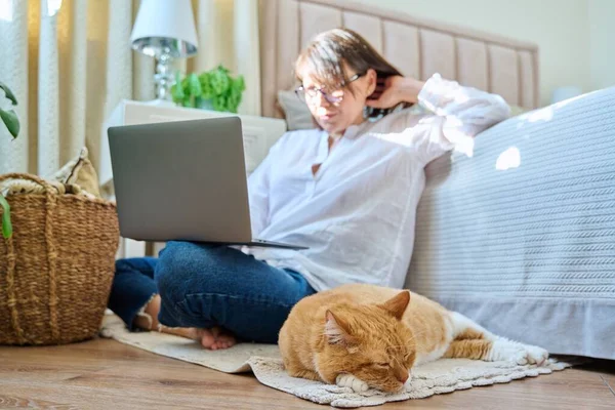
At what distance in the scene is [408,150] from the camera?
1534mm

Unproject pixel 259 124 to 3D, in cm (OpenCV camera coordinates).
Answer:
(-18, -30, 225)

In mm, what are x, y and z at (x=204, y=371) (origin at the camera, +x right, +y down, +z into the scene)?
(-193, 313, 1127)

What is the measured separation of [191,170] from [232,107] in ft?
3.38

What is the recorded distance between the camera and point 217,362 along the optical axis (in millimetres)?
1199

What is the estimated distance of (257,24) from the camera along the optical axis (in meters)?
2.55

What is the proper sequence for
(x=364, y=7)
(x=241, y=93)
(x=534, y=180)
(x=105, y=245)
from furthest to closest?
1. (x=364, y=7)
2. (x=241, y=93)
3. (x=105, y=245)
4. (x=534, y=180)

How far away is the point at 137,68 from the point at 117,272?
958mm

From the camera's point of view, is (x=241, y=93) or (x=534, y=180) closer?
(x=534, y=180)

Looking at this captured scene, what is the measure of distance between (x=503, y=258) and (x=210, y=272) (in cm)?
64

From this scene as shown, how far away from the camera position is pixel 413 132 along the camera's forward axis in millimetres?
1550

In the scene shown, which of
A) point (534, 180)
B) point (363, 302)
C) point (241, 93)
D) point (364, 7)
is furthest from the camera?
point (364, 7)

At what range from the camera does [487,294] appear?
1.35 meters

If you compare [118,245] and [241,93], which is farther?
[241,93]

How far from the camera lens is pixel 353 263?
146 cm

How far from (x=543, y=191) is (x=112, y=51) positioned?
1750 mm

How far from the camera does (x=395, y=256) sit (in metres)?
1.48

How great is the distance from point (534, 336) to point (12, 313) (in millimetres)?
1193

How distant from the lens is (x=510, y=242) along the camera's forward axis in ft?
4.27

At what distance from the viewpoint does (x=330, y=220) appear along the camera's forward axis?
148cm

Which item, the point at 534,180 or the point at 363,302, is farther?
the point at 534,180

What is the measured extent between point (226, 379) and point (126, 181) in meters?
0.53

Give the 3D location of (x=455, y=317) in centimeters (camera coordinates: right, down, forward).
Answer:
(31, 24, 127)
